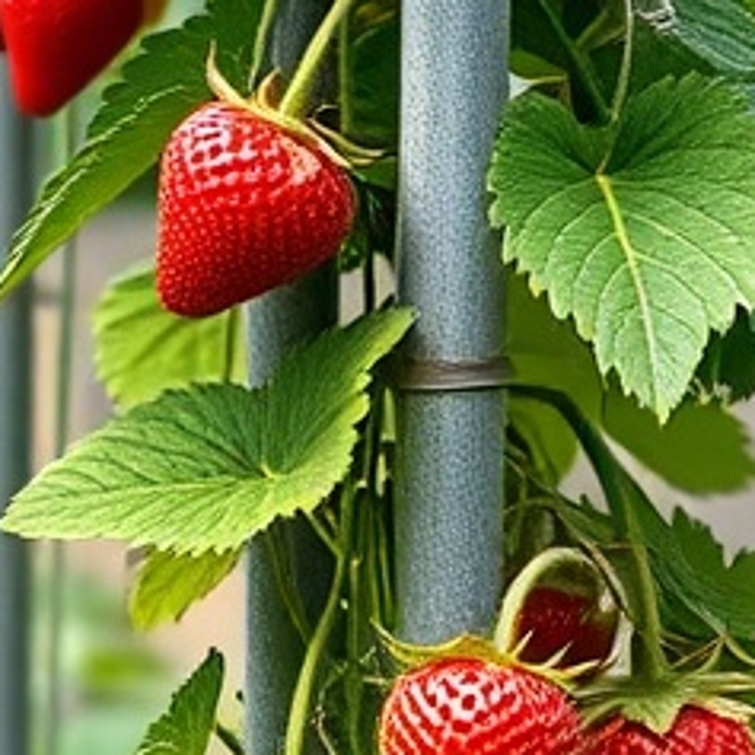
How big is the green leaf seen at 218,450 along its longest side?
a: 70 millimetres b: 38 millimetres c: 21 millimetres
a: 70 millimetres
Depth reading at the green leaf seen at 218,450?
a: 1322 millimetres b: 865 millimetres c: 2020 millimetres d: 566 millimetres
b: 865 millimetres
